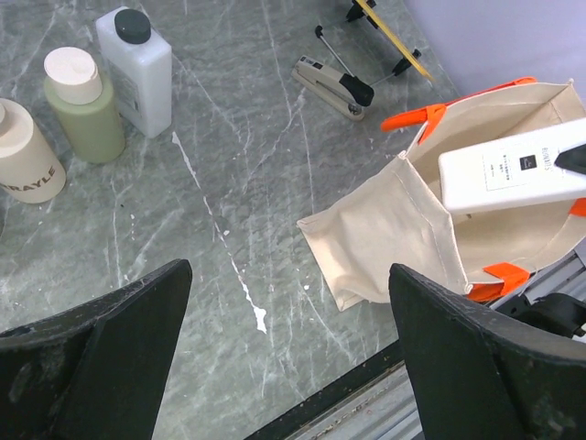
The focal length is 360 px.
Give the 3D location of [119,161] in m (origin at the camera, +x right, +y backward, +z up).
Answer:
(-0.244, -0.505, 0.086)

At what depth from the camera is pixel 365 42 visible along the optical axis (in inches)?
28.72

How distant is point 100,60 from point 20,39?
10.5cm

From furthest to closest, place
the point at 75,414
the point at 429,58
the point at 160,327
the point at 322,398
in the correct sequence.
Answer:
the point at 429,58 > the point at 322,398 > the point at 160,327 > the point at 75,414

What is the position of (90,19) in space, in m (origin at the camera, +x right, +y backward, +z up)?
(-0.318, -0.559, 0.320)

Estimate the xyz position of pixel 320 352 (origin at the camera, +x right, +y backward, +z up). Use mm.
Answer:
(40, -508, -184)

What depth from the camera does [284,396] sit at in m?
0.47

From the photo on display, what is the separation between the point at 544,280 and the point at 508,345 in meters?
0.75

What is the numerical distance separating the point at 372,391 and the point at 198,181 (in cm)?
39.8

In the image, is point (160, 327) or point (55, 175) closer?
point (160, 327)

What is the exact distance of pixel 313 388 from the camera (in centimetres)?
49.0

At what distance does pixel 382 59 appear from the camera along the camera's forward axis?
0.73m

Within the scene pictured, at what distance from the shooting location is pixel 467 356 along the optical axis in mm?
87

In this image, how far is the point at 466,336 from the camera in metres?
0.09

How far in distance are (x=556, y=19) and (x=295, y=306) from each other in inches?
26.05

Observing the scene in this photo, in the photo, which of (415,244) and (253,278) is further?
(253,278)

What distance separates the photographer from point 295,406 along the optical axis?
1.576 feet

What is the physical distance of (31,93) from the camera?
0.50 meters

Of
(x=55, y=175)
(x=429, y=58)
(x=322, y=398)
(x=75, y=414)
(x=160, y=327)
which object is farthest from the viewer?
(x=429, y=58)

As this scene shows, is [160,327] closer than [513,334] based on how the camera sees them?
No

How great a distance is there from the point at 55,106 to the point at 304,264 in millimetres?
368

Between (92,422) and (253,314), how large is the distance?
423 mm

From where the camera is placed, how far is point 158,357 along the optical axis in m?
0.12
